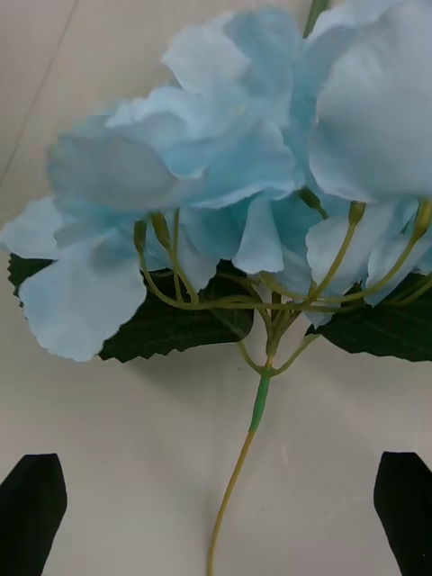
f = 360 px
Compared with the spot at pixel 385,369, the spot at pixel 67,525 is farther from the lens by 67 mm.
The photo places the spot at pixel 22,267 at a depth of 122 mm.
The depth of the spot at pixel 175,132 is 80 mm.
Relative to the camera, the spot at pixel 227,462 sits at a depth of 182 mm.
The distance between the camera and the spot at pixel 283,518 comes out to 181 mm.
The range from the camera to the spot at pixel 36,233 is 110 mm.
